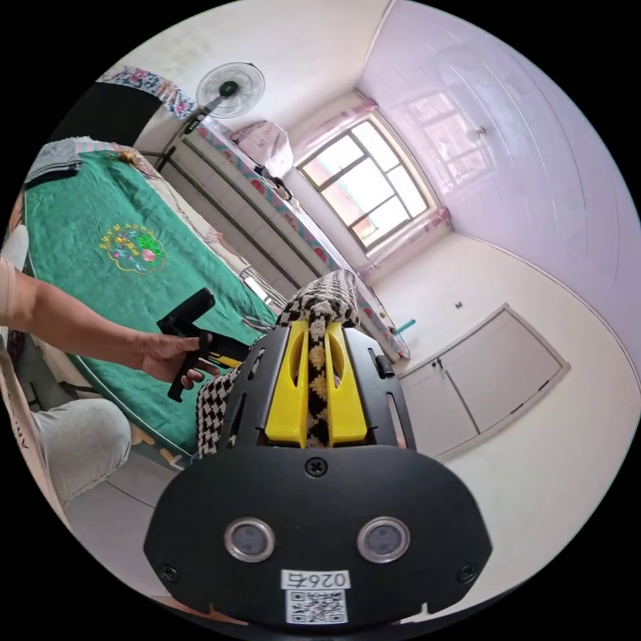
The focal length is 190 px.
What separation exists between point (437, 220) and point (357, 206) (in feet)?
5.183

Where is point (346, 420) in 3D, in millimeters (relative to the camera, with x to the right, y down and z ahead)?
(9, 36, 65)

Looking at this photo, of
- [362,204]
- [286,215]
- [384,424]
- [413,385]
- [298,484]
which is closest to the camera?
[298,484]

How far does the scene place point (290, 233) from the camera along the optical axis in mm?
1547

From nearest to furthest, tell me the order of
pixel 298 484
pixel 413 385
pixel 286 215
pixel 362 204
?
pixel 298 484
pixel 286 215
pixel 413 385
pixel 362 204

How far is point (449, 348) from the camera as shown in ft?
6.687

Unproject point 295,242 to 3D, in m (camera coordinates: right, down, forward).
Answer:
(-0.251, -0.747, 1.598)

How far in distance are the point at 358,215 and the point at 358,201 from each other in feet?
0.900

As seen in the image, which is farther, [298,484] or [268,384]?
[268,384]

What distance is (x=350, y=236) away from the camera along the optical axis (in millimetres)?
3342

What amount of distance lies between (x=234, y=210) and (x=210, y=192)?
30.9 centimetres

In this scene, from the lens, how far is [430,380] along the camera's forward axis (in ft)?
6.711

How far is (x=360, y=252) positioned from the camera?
11.529ft

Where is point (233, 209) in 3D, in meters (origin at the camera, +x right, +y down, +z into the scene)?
(-0.802, -1.034, 1.383)

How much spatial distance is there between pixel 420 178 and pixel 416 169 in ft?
0.630

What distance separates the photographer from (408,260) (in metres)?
3.506

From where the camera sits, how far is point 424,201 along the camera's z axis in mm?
3010

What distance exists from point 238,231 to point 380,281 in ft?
9.912

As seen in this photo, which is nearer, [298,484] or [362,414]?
[298,484]

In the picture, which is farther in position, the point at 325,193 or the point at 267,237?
the point at 325,193

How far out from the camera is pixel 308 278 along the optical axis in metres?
1.791

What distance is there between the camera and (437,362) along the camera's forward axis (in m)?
2.098

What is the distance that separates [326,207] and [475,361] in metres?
3.285
